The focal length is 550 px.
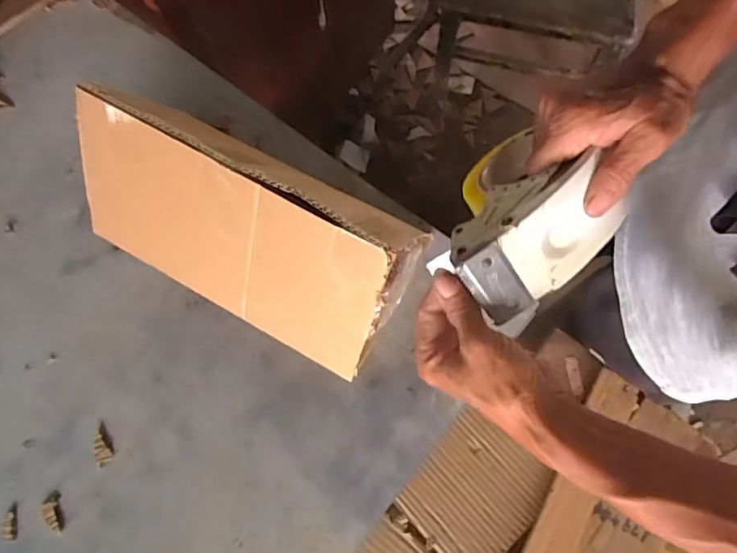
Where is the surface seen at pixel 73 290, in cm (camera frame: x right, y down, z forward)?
(-35.5, 1.7, 65.5)

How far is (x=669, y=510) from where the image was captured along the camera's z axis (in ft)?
1.084

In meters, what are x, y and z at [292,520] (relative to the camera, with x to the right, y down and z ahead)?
(-0.079, 0.253, 0.563)

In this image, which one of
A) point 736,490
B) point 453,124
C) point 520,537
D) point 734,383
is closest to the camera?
point 736,490

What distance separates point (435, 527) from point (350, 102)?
1.236 m

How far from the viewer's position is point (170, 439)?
23.19 inches

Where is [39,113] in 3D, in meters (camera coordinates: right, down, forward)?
(-0.438, -0.217, 0.723)

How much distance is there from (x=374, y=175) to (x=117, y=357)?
0.983 m

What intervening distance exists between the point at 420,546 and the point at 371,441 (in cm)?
11.3

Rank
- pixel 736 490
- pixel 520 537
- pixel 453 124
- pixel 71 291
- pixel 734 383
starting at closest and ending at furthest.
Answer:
pixel 736 490, pixel 734 383, pixel 520 537, pixel 71 291, pixel 453 124

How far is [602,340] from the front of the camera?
58.4 centimetres

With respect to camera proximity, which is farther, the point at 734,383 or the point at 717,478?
the point at 734,383

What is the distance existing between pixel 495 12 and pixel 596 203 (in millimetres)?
916

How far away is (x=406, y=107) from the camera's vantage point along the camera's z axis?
1.571m

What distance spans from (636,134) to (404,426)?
0.373 metres

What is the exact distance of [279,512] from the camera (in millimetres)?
567

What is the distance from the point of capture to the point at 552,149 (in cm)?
37.5

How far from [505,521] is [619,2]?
1045 millimetres

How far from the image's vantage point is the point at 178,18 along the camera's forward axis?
0.808m

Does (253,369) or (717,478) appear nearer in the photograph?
(717,478)

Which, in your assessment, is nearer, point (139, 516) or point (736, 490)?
point (736, 490)

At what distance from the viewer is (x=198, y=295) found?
25.29 inches

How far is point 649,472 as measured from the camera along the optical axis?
0.343 m
